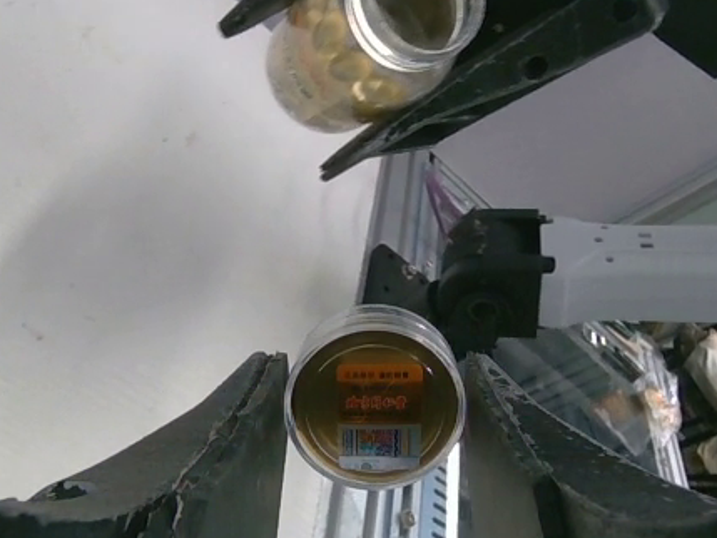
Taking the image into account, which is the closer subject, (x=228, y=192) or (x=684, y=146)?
(x=228, y=192)

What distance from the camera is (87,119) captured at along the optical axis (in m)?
0.410

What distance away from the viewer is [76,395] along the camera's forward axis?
320 mm

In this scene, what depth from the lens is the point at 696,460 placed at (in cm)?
184.9

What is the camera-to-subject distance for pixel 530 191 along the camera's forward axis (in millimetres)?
769

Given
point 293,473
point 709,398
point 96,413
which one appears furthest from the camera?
point 709,398

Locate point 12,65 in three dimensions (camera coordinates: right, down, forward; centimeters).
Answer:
(-20.2, -11.9, 38.9)

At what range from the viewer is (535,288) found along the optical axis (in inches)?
16.19

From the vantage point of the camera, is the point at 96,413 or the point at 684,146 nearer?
the point at 96,413

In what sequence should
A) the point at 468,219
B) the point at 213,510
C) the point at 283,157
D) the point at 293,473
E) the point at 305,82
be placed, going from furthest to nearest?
1. the point at 283,157
2. the point at 468,219
3. the point at 305,82
4. the point at 293,473
5. the point at 213,510

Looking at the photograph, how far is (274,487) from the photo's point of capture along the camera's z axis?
0.268 feet

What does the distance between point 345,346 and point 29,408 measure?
0.226 meters

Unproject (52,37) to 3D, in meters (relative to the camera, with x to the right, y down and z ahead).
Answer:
(-0.194, -0.147, 0.422)

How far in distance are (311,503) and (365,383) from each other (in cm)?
27.3

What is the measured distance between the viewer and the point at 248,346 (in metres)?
0.413

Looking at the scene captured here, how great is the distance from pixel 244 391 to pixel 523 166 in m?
0.678

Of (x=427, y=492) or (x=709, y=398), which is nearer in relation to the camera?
(x=427, y=492)

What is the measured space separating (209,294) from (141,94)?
6.04 inches

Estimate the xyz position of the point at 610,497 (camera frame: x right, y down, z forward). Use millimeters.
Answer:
(27, 25, 69)

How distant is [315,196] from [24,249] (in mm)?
249

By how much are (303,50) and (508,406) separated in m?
0.138

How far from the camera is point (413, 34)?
0.185 metres

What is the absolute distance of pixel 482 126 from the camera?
717 mm
